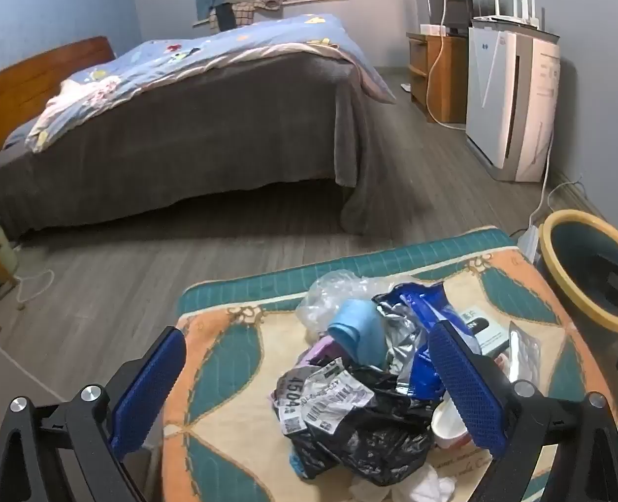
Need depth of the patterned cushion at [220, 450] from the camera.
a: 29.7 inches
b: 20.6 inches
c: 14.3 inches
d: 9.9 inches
d
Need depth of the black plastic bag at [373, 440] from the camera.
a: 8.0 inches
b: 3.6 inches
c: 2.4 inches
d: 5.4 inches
a
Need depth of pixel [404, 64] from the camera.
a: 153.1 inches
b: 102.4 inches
b
